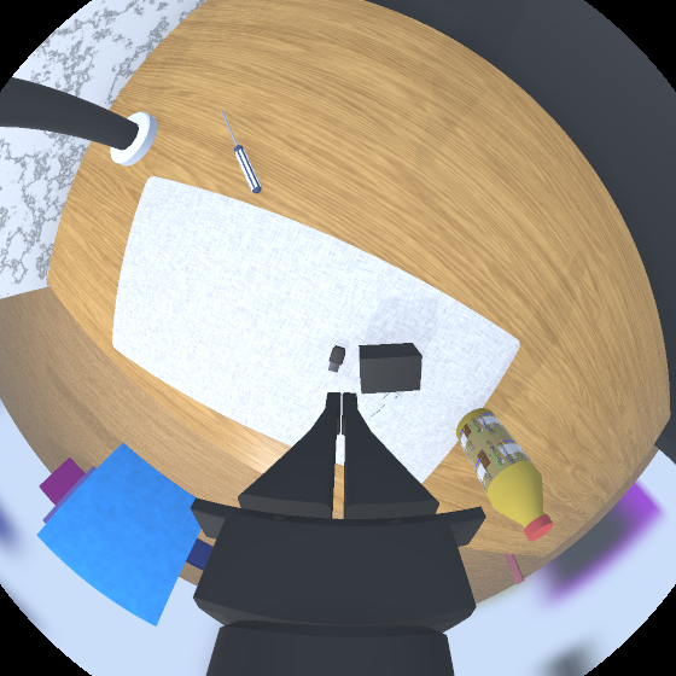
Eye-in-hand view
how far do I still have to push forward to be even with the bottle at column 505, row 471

0.029 m

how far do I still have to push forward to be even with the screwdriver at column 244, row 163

0.142 m

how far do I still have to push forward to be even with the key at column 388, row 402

0.150 m

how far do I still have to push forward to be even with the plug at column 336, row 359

0.145 m

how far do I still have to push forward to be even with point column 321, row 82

0.150 m

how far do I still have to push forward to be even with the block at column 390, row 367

0.107 m

